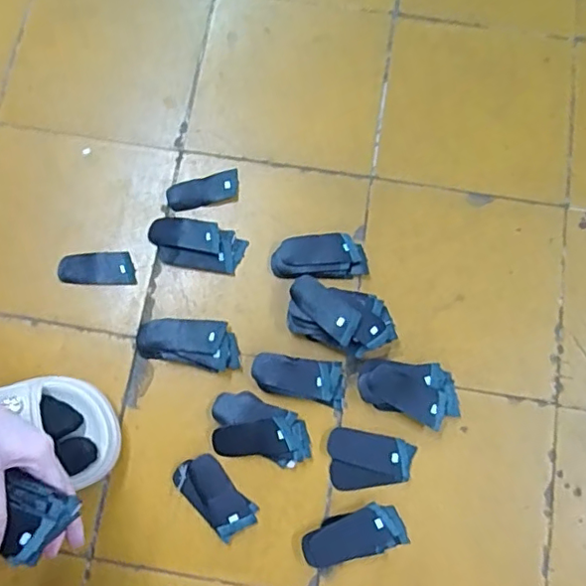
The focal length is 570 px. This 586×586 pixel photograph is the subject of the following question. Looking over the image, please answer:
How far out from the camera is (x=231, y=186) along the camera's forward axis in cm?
57.9

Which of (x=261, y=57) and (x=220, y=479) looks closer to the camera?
(x=220, y=479)

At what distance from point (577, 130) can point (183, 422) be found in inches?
19.58

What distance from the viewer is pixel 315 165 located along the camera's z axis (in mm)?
585

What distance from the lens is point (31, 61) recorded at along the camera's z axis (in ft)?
2.00

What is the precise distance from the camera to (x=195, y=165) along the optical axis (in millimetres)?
586

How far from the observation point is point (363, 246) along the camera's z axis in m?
0.56

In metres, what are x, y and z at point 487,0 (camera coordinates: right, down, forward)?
(0.211, -0.318, 0.622)

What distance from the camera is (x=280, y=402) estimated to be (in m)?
0.53

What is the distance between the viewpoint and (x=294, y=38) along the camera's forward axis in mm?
618

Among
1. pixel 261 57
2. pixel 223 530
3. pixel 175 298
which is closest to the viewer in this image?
pixel 223 530

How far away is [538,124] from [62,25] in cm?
52.1

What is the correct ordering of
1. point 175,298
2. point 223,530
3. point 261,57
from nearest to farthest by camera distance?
point 223,530, point 175,298, point 261,57

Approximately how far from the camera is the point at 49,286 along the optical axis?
0.56 metres

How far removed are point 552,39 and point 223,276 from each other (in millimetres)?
435

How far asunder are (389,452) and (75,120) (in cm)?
45.8

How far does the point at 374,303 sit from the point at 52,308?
1.024ft

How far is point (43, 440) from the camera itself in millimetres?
414

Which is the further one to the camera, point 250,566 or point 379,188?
point 379,188

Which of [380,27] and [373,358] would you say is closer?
[373,358]

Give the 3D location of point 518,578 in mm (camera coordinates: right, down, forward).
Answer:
(198, 250, 501)

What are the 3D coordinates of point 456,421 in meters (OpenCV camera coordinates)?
(0.151, 0.119, 0.529)

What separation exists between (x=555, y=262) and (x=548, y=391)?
12.7 centimetres
